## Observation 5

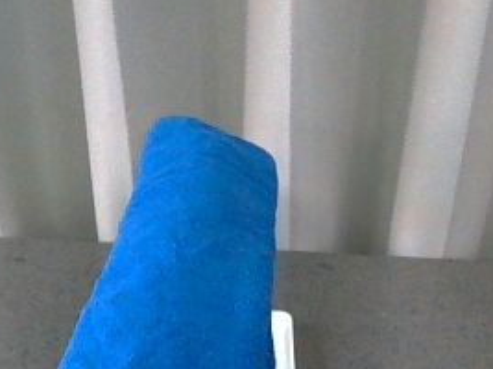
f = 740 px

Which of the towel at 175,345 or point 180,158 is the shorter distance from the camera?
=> the towel at 175,345
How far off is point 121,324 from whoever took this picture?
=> around 34.4 cm
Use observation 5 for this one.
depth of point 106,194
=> around 70.9 cm
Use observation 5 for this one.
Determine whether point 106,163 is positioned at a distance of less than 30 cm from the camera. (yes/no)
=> no
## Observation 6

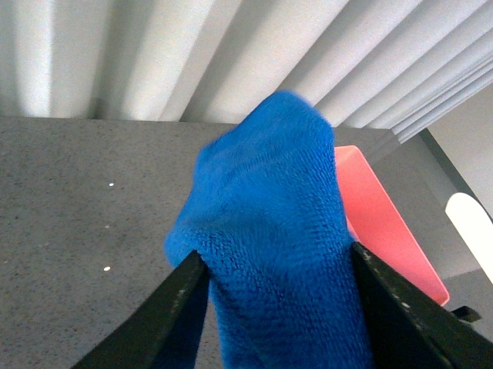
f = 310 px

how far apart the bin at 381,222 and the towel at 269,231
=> around 58.1 cm
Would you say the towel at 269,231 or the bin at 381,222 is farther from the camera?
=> the bin
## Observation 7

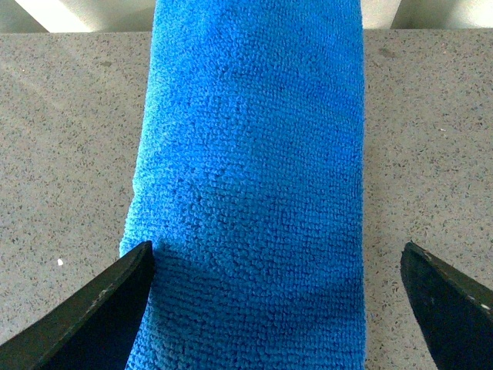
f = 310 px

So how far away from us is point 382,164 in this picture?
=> around 25.8 cm
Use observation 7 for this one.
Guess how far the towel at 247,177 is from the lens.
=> around 9.7 cm
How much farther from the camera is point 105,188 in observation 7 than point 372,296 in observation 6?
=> 20.9 cm
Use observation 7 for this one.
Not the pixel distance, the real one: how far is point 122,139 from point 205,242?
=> around 24.7 cm
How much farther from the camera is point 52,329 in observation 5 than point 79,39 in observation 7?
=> 23.6 cm
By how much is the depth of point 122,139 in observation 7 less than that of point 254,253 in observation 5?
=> 10.7 cm
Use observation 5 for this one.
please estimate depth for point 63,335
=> around 57.9 cm
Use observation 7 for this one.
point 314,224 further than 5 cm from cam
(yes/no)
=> yes
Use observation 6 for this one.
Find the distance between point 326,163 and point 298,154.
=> around 1.1 cm
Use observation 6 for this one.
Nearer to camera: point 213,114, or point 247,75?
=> point 247,75
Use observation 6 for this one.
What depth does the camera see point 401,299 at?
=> around 7.2 cm
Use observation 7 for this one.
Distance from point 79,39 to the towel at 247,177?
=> around 36.1 cm
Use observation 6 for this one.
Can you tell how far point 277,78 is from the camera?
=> around 55.6 cm
